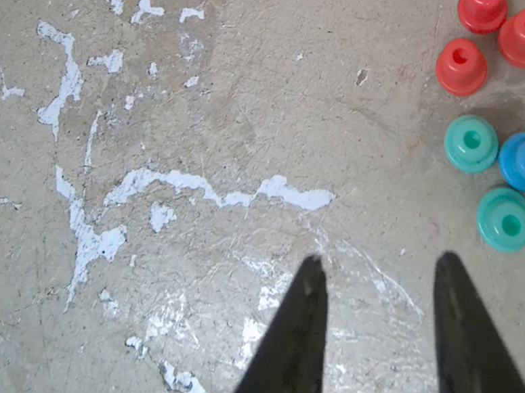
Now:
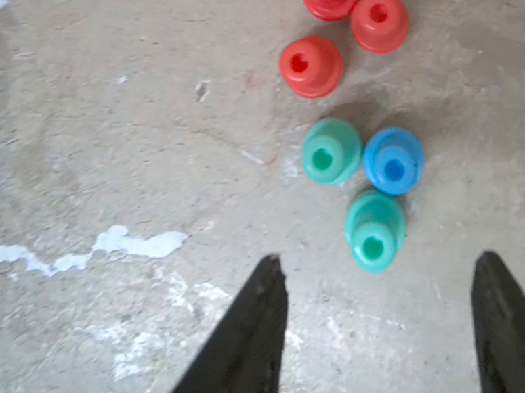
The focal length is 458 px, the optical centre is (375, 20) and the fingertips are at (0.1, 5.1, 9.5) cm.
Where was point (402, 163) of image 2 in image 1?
out of view
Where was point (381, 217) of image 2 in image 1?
[517, 203]
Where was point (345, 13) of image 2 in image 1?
[495, 27]
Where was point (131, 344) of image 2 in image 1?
[276, 280]
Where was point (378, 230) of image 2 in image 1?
[519, 212]
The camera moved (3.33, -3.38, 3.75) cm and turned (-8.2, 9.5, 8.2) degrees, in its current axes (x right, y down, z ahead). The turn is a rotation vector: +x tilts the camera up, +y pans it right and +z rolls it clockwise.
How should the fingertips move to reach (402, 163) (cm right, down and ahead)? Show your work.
Match in image 1: out of view, so can't triangulate
Depth by eye ≈ 17.6 cm
Right of the camera ≈ 1.0 cm
Down from the camera ≈ 5.1 cm
From the fingertips = (right, down, depth) − fingertips = (1.0, 5.1, 17.6) − (0.1, 5.1, 9.5) = (0.9, 0.0, 8.1) cm
Is that point where the fingertips would close? no
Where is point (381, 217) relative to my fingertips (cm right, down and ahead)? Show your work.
Match in image 1: (517, 203)
Lens distortion: small
With the camera's turn undone = (517, 203) rotated by (8.2, -9.5, -8.2) degrees = (451, 110)
Disparity in y = 110 − 217 = -107 px
Pixels from centre = 110 − 20 = 90 px
Depth = (focal length × move down − pixels from centre × move ahead) / disparity = (458 × (-3.38) − 90 × 3.75) / (-107) = (-1548.04 − 337.5) / (-107) = -1885.54 / (-107) = 17.6 cm
Right of the camera ≈ 0.2 cm
Down from the camera ≈ 7.1 cm
From the fingertips = (right, down, depth) − fingertips = (0.2, 7.1, 17.6) − (0.1, 5.1, 9.5) = (0.1, 2.0, 8.1) cm
Is that point where the fingertips would close? no
